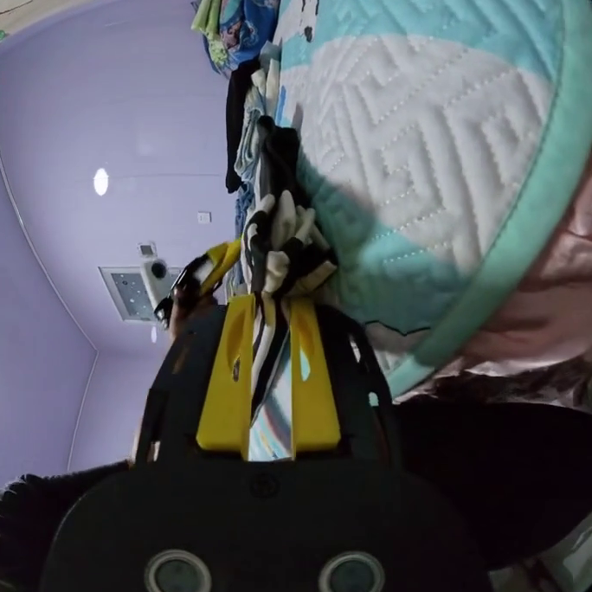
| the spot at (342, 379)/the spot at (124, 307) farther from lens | spot at (124, 307) |
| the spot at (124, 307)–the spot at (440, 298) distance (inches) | 128 |
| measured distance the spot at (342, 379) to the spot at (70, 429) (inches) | 167 |
